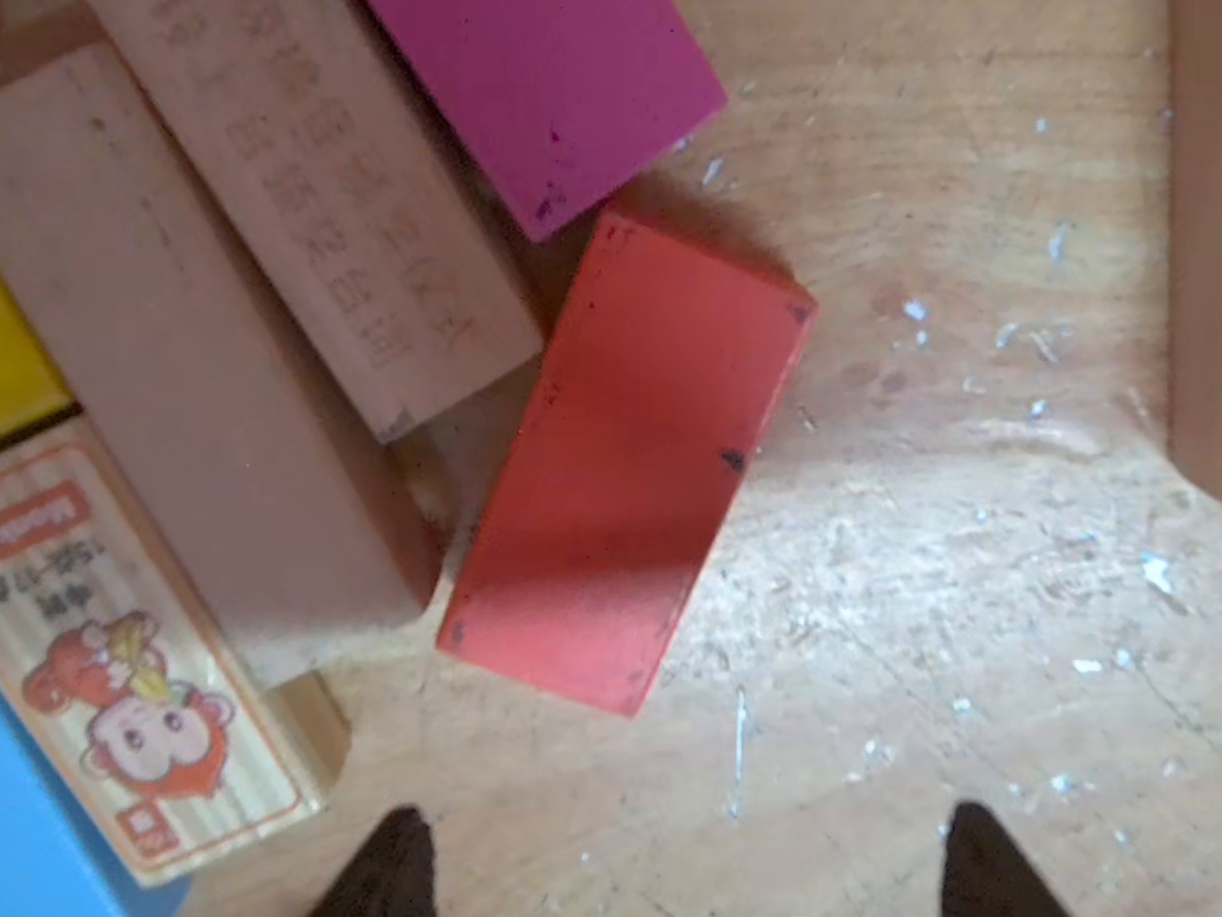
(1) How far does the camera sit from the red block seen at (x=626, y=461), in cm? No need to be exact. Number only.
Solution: 12
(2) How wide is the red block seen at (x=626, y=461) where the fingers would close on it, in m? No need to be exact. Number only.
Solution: 0.03
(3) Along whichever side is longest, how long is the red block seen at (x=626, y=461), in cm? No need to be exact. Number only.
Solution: 6
